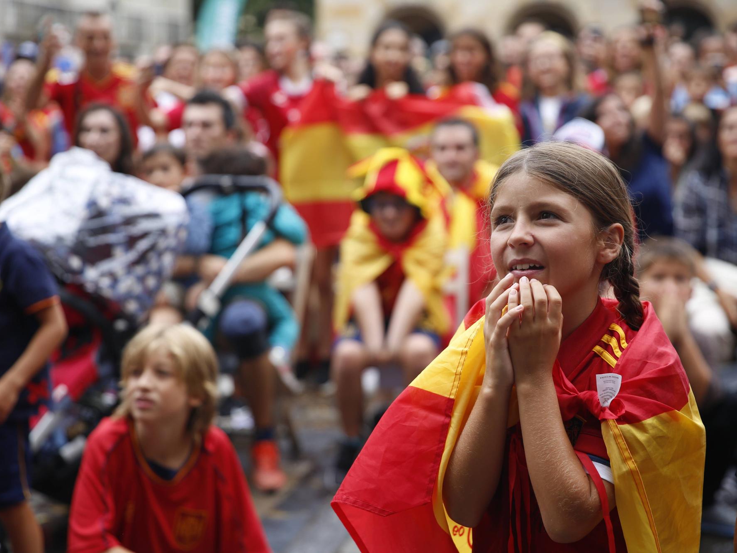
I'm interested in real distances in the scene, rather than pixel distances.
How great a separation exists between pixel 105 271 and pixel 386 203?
1.56 metres

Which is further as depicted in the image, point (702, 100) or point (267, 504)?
point (702, 100)

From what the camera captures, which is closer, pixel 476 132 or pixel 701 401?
pixel 701 401

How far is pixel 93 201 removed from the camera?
3984mm

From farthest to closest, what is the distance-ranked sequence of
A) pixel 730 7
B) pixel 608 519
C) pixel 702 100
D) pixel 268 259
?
pixel 730 7 > pixel 702 100 > pixel 268 259 > pixel 608 519

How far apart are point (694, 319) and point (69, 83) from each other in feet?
15.6

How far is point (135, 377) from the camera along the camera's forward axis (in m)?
3.22

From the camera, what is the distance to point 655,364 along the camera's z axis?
5.74ft

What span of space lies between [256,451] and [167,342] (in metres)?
1.67

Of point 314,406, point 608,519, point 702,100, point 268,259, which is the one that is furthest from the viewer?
point 702,100

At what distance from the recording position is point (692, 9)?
24.1 meters

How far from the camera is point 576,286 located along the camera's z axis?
1820 millimetres

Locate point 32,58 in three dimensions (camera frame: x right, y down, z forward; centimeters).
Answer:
(-337, -218, 904)

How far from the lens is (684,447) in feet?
5.73

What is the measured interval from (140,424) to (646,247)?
2.48m

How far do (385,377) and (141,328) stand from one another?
1.32 metres

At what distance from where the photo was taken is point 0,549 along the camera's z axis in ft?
10.6

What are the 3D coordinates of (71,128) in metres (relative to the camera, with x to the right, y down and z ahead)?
(-2.18, -1.09, 6.62)

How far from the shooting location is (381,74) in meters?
6.51

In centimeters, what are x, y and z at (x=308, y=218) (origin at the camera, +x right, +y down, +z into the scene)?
(-46, -44, 685)

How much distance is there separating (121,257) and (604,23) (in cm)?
2099

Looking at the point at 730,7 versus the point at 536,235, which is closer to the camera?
the point at 536,235

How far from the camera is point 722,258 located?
521 cm
